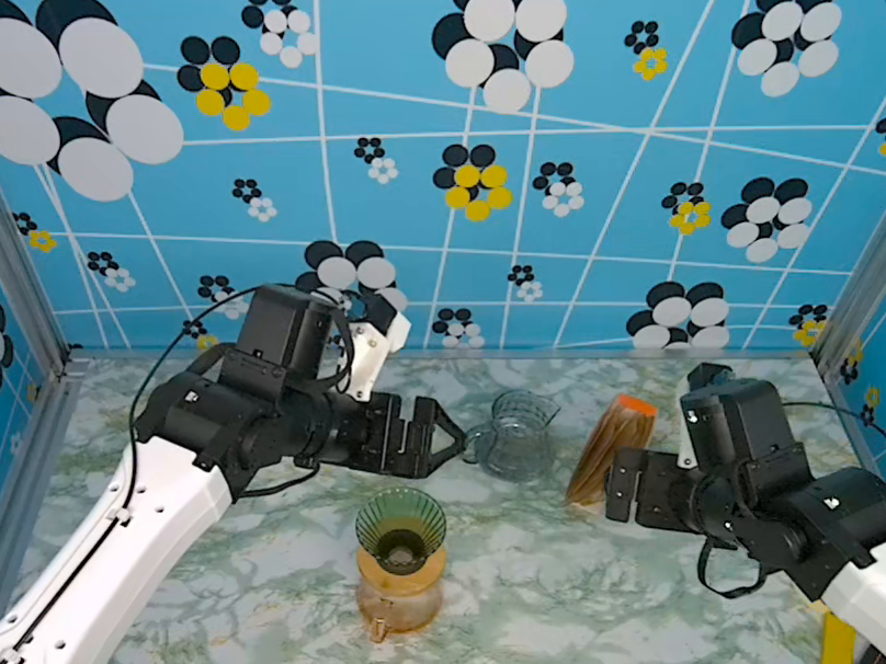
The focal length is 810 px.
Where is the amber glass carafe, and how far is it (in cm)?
(388, 600), 88.7 cm
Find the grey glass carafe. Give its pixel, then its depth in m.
(517, 444), 1.033 m
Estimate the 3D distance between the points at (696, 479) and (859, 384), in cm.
70.6
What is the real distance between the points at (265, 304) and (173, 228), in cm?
60.4
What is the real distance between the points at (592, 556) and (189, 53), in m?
0.766
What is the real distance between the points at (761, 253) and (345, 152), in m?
0.592
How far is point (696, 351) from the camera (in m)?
1.266
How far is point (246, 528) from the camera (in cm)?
103.9
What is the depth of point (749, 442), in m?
0.569
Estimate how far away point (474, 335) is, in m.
1.256
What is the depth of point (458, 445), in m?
0.700
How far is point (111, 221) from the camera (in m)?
1.092
